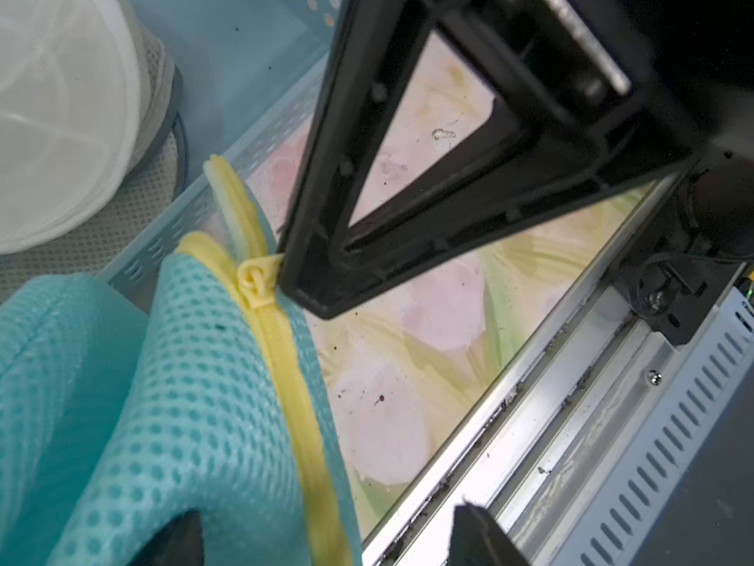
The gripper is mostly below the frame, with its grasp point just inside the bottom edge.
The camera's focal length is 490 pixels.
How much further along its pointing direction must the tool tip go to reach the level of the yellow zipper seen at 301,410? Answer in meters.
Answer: 0.020 meters.
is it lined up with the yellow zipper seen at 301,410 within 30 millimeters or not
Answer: Yes.
